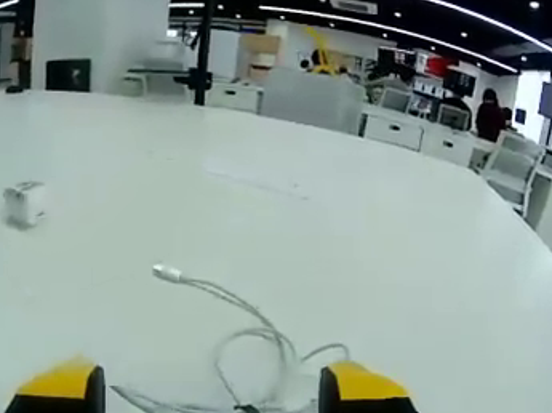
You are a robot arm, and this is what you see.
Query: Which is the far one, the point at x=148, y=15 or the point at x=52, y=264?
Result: The point at x=148, y=15
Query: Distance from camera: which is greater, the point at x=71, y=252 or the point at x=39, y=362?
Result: The point at x=71, y=252
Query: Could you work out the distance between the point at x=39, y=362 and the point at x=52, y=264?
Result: About 103 mm
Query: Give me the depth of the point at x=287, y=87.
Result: About 1464 mm
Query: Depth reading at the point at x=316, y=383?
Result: About 185 mm
